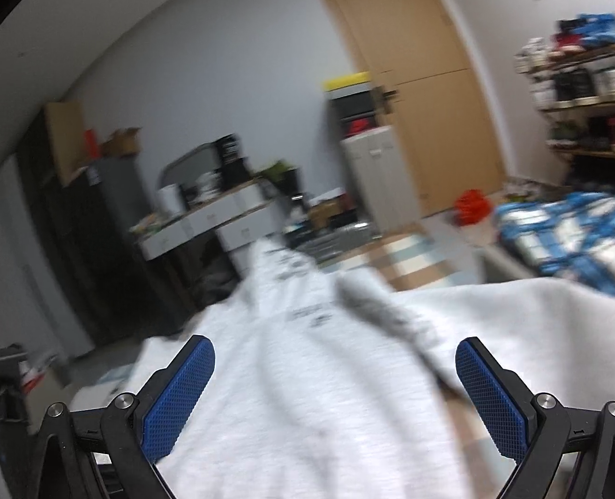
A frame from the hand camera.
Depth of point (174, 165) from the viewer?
1.84m
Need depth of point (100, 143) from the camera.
1.85m
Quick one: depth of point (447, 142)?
1.81m
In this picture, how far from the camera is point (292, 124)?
1.85m
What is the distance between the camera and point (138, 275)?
1.77m
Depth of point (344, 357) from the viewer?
0.36m
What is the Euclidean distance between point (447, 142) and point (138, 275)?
2.38m
